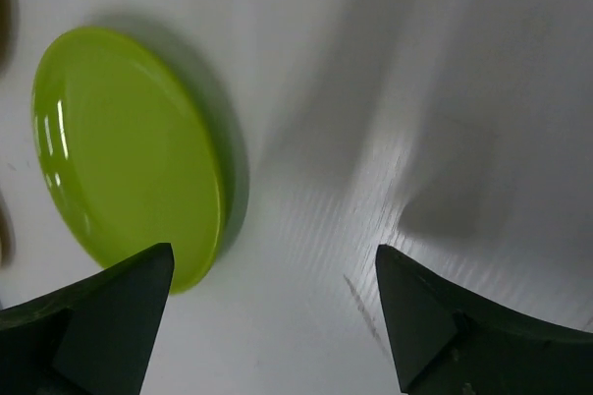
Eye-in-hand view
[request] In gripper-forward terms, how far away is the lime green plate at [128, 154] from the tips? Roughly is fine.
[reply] 8 cm
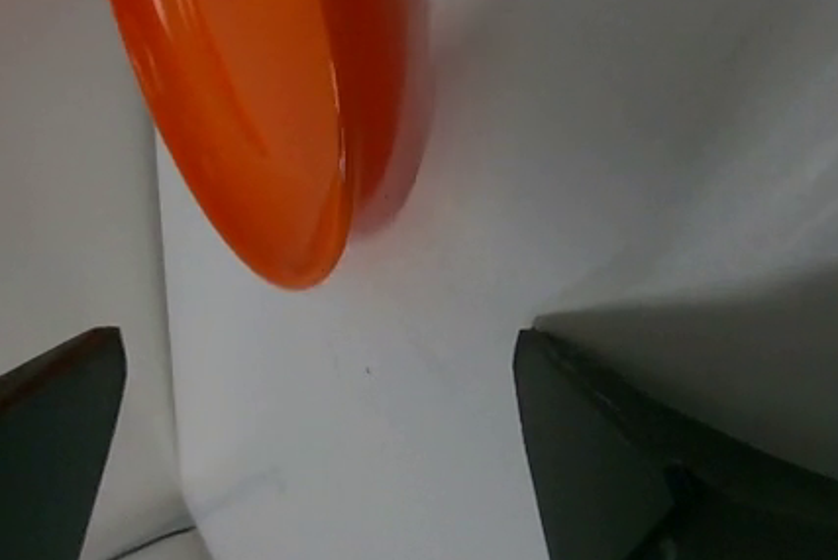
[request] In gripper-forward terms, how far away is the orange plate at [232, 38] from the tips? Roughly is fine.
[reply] 10 cm
